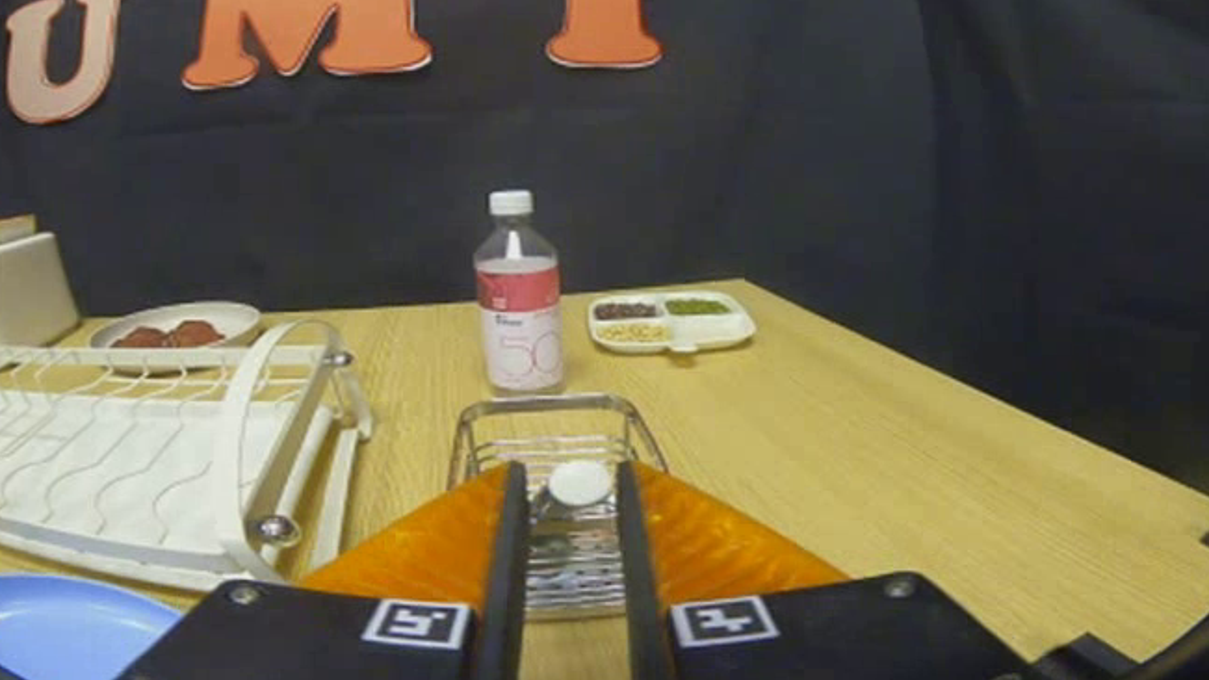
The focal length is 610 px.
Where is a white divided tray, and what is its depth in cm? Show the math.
Pixel: (669, 322)
Edge pixels: (587, 322), (754, 322)
Size in the image = 754 - 587 = 167 px
Real size ≈ 16.2 cm
Depth = focal length · real size / size in the image = 610 · 16.2 / 167 = 59.2 cm
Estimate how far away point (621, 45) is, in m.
0.703
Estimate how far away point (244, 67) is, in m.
0.635
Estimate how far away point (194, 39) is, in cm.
61.7
